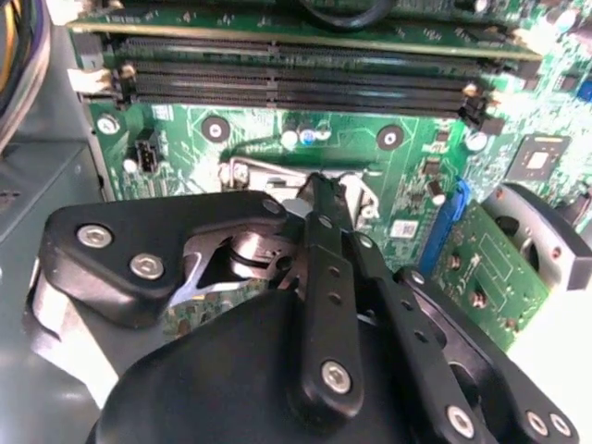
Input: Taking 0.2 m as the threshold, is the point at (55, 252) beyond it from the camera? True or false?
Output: false
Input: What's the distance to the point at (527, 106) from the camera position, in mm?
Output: 155 mm
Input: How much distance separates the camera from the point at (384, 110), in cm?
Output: 14.7 cm
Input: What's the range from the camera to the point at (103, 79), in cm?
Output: 12.5 cm
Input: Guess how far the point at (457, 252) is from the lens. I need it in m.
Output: 0.176 m
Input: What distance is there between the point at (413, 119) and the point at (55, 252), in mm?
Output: 141 mm
